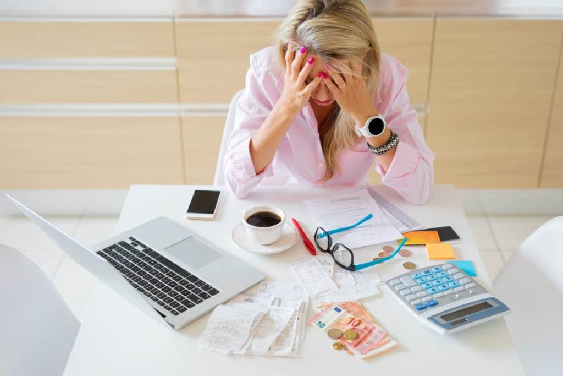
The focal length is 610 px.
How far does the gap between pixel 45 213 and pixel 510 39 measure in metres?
2.33

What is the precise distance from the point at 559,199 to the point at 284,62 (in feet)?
6.55

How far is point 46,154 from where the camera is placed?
9.35 feet

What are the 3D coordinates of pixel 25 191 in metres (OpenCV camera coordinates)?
(-1.25, 0.02, 2.96)

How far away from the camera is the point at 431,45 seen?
264 centimetres

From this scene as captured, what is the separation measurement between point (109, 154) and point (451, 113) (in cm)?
159

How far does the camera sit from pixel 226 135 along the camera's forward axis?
1.86 meters

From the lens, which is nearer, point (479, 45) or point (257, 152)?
point (257, 152)

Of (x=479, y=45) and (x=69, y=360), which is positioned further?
(x=479, y=45)

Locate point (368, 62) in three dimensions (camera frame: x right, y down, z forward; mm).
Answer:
(225, -324, 1567)

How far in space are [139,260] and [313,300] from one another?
0.40 m

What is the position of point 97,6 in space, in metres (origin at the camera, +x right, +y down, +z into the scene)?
(-0.79, -0.78, 2.59)

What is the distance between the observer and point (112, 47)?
2.63m

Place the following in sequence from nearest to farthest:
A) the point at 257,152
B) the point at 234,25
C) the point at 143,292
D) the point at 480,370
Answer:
1. the point at 480,370
2. the point at 143,292
3. the point at 257,152
4. the point at 234,25

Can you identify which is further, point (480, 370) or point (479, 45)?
point (479, 45)

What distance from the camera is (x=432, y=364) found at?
105cm

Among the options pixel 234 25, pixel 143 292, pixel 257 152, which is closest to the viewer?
pixel 143 292

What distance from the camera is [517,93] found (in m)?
2.72

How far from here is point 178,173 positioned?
9.49ft

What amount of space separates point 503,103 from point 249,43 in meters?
1.17

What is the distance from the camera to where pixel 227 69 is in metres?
2.68

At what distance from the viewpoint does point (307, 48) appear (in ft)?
4.91

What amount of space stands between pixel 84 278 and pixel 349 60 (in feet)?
5.24
